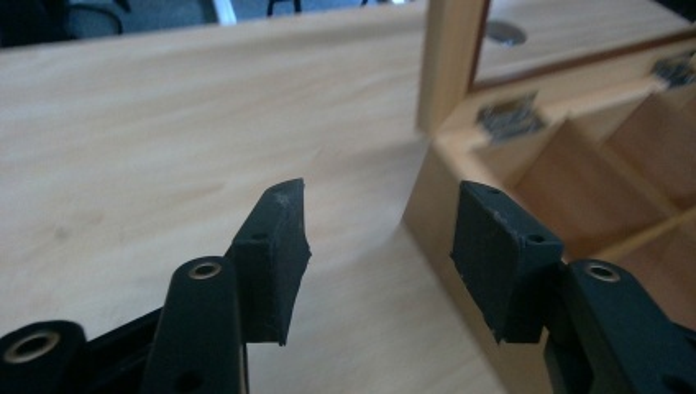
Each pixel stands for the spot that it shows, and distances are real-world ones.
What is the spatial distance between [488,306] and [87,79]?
33.8 cm

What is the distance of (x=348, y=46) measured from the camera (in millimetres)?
340

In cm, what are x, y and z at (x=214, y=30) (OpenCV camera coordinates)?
(-12.8, -16.0, 34.0)

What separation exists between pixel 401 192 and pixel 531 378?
128 millimetres

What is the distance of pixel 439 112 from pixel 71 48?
0.329 metres

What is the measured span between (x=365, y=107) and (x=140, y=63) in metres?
0.197

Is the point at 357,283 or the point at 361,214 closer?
the point at 357,283

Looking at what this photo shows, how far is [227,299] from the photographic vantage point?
6.2 cm

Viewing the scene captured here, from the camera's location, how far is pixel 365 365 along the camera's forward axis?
178 mm

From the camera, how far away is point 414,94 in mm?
305

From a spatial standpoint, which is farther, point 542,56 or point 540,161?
point 542,56

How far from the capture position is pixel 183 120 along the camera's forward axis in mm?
266

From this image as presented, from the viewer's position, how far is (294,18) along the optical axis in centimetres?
36.3

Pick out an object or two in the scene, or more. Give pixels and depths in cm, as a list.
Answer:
- wooden box (573, 164): 18.9 cm

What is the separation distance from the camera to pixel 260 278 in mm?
77

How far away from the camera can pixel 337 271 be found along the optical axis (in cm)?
20.5

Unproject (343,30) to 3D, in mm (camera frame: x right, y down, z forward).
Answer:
(-4, -168, 357)
